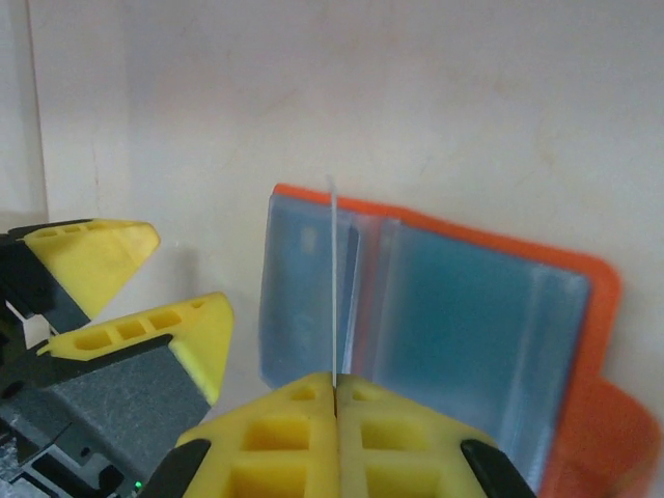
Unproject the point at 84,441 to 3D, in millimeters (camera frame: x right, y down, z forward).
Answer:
(-79, 62, 129)

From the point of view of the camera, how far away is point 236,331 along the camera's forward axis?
0.242 metres

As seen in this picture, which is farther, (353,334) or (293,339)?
(293,339)

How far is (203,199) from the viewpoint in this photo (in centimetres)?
24.9

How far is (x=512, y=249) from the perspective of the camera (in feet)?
0.401

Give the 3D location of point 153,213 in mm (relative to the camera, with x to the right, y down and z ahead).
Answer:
(-132, -27, 303)

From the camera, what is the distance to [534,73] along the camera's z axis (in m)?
0.115

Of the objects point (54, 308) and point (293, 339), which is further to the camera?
point (54, 308)

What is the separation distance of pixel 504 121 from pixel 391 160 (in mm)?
42

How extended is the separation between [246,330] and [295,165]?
0.102 meters

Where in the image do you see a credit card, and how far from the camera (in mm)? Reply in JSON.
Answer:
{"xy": [333, 271], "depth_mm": 169}

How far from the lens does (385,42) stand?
0.148 m

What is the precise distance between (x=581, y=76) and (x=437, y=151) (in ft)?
0.149

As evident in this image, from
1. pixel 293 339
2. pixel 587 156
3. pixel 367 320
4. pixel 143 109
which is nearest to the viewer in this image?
pixel 587 156

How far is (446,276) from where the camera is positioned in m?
0.134

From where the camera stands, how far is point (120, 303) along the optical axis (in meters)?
0.377

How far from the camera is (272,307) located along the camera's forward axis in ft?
0.673

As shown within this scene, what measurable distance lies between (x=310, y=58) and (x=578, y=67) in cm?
10.5
